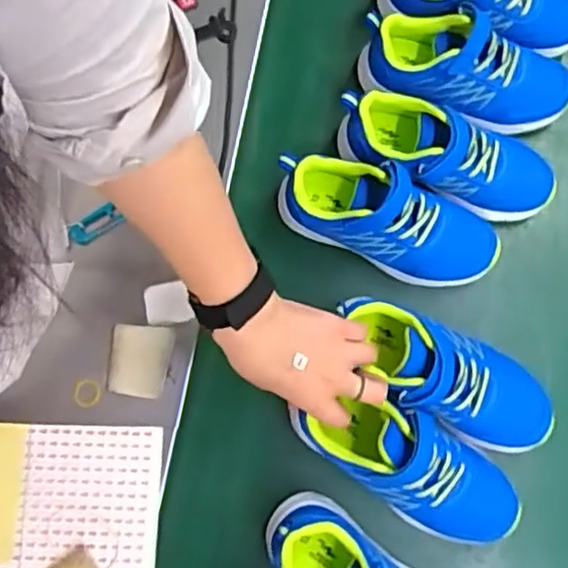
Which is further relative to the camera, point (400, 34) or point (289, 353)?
point (400, 34)

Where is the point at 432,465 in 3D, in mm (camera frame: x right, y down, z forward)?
(118, 142, 516)

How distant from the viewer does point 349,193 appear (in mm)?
597

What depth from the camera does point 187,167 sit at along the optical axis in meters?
0.384

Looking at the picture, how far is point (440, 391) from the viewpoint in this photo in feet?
1.687

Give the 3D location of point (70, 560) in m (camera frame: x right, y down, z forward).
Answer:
(-0.173, 0.222, 0.537)

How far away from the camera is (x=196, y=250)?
424 mm

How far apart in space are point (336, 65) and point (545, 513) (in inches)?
20.60

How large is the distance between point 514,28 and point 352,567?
1.664 ft

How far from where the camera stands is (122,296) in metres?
0.692

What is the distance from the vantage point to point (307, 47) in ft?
2.162

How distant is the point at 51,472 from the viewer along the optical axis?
55.1 cm

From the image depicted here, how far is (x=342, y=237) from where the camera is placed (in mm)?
570

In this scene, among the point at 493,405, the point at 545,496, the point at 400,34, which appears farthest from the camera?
the point at 545,496

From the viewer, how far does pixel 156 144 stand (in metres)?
0.317

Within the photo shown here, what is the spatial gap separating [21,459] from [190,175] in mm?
316

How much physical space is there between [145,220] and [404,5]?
368 millimetres

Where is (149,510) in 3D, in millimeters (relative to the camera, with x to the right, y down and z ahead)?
(-112, 186, 547)

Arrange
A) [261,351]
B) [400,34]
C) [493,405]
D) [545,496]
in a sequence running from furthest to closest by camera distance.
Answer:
[545,496] → [400,34] → [493,405] → [261,351]

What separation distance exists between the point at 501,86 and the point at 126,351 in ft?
1.380

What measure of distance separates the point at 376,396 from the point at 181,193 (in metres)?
0.227

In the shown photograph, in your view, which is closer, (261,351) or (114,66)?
(114,66)
